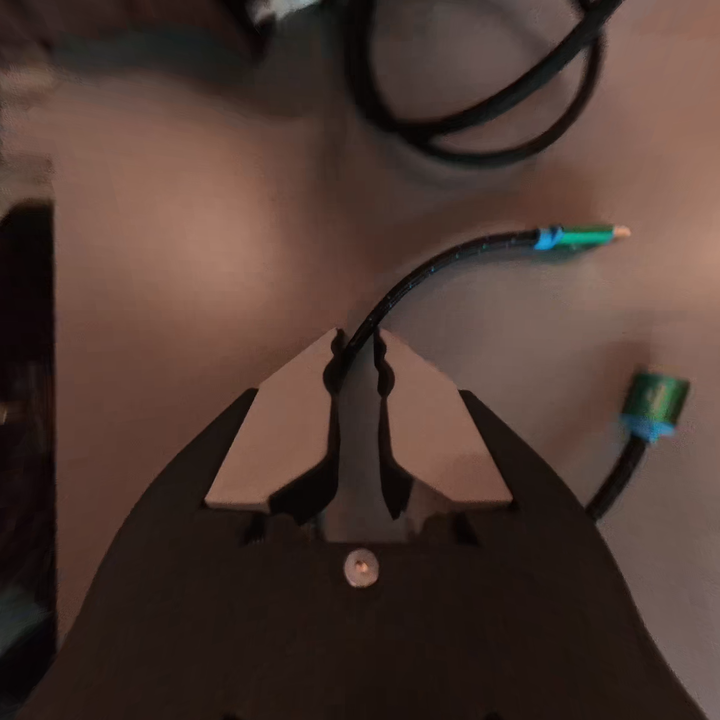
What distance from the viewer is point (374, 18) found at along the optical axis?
0.523 feet

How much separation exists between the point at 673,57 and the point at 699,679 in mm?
334

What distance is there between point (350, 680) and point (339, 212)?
167mm

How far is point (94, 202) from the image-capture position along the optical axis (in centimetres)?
15.2

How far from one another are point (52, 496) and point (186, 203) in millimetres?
200

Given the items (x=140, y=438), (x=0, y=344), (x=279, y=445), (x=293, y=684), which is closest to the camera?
(x=293, y=684)

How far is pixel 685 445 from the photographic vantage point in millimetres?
160

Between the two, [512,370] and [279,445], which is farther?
[512,370]

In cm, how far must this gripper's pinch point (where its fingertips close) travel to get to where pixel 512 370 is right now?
8.3

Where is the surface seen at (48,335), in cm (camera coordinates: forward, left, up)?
(25.9, 26.7, 2.1)

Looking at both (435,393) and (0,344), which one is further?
(0,344)

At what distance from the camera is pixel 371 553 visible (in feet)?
0.171

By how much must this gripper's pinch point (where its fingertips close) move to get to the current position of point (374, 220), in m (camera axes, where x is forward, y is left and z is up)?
(0.005, -0.008, 0.059)

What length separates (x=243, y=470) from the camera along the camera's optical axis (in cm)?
7.0

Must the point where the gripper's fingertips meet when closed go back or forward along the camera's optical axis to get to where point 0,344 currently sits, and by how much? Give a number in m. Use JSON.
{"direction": "forward", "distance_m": 0.034}

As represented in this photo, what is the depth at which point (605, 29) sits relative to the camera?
0.166 m

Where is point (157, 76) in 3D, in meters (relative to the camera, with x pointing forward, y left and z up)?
(0.155, 0.104, 0.146)

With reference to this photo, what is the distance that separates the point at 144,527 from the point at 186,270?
13.1cm

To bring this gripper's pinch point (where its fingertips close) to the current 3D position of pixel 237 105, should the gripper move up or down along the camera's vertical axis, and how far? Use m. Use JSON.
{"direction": "up", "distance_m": 0.118}

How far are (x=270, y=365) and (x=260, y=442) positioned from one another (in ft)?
0.266

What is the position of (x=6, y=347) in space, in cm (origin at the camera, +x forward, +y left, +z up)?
(18.8, 21.9, 0.8)

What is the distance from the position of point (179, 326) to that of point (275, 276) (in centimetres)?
5.4

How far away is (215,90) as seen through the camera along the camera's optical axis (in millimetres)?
156

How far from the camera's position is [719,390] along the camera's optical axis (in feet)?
0.531

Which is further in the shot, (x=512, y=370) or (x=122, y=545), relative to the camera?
(x=512, y=370)

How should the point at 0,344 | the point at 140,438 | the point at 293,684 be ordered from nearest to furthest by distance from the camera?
the point at 293,684 < the point at 140,438 < the point at 0,344

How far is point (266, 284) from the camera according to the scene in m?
0.154
